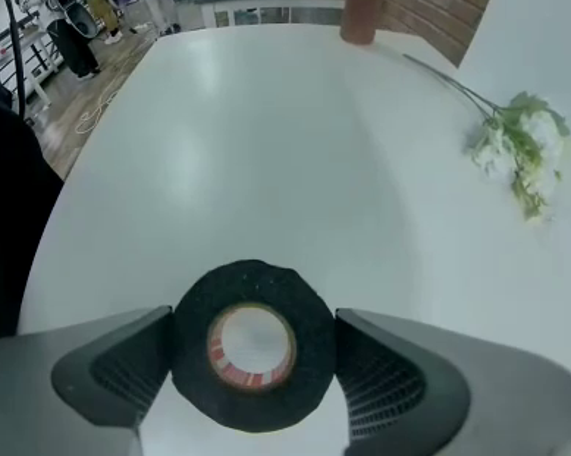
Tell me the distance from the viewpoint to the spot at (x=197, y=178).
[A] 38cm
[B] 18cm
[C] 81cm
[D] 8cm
[B]
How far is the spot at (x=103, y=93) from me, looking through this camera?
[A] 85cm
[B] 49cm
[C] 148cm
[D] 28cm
[C]
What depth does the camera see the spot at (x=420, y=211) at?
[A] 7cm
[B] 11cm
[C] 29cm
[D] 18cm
[D]
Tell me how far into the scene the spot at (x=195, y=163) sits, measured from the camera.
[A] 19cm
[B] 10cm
[A]
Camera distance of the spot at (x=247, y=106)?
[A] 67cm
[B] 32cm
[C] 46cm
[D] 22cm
[D]
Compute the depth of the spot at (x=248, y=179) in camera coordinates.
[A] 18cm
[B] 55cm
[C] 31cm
[A]
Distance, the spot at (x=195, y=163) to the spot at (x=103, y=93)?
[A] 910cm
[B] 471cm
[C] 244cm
[C]
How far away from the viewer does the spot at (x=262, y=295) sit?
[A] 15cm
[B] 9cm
[B]
